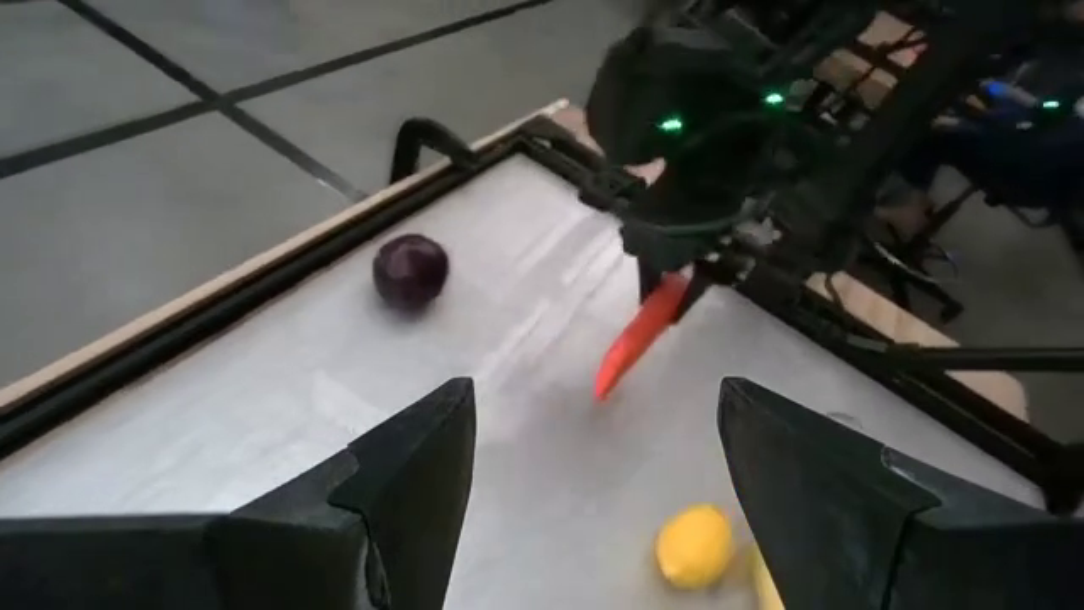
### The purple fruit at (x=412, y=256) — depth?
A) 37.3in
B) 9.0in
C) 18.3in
C

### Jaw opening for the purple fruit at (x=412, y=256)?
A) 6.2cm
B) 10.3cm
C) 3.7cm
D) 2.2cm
A

